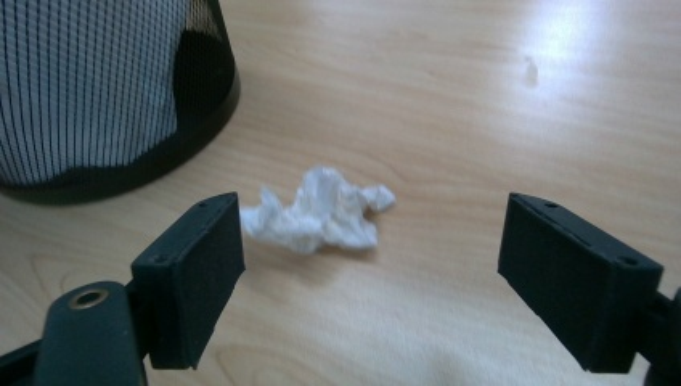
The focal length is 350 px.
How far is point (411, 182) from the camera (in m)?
0.193
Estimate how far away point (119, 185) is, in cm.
20.7
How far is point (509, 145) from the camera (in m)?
0.203
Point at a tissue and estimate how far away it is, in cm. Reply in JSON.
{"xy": [320, 211], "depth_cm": 16.7}
